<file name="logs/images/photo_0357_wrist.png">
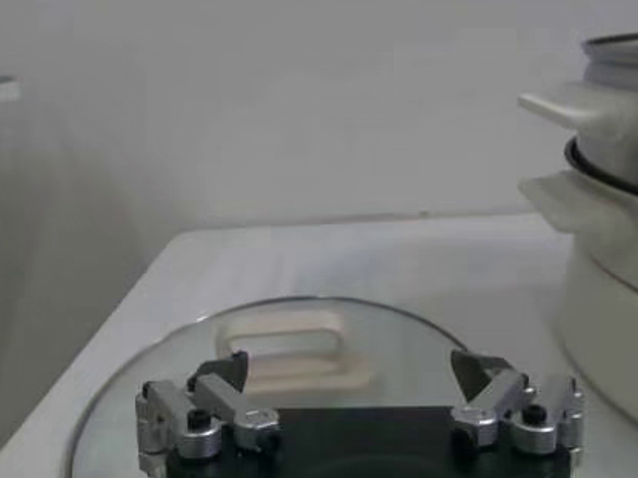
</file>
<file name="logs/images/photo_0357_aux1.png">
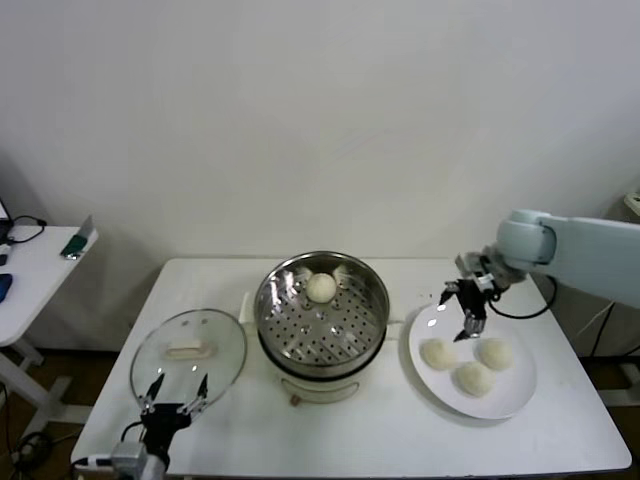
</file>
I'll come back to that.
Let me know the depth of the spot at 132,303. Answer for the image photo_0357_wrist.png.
Around 0.507 m.
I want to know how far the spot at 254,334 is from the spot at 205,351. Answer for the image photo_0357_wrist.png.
Around 0.119 m.
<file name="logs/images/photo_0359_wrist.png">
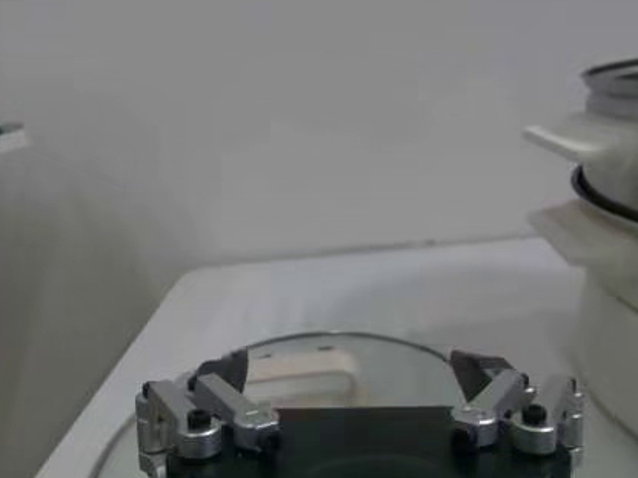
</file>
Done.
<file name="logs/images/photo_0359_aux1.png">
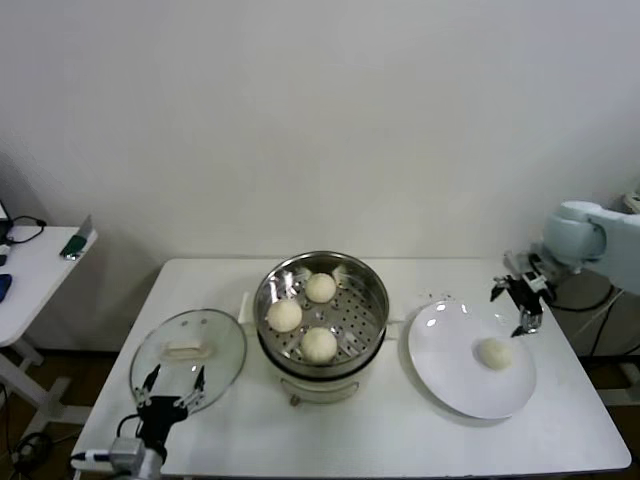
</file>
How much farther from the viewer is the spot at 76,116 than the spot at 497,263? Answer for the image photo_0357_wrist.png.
Around 0.106 m.
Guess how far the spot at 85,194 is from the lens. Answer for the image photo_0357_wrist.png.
Around 0.674 m.
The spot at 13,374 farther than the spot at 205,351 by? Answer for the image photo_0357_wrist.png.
Around 0.391 m.
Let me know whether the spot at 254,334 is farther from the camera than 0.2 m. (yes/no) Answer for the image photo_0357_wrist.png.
Yes.
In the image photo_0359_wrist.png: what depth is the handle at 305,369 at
Around 0.309 m.
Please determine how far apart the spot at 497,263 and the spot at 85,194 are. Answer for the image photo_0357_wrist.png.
Around 0.527 m.
